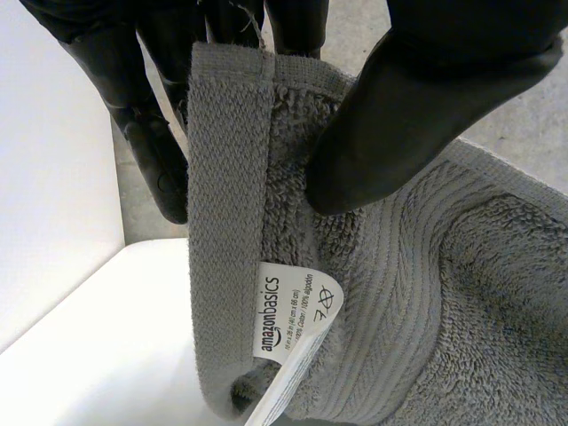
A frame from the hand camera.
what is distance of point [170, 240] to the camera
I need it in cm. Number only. 61.8
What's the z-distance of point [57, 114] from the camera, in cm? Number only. 41.7
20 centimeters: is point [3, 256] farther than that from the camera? Yes
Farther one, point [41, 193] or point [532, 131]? point [532, 131]
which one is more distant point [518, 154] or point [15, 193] point [518, 154]
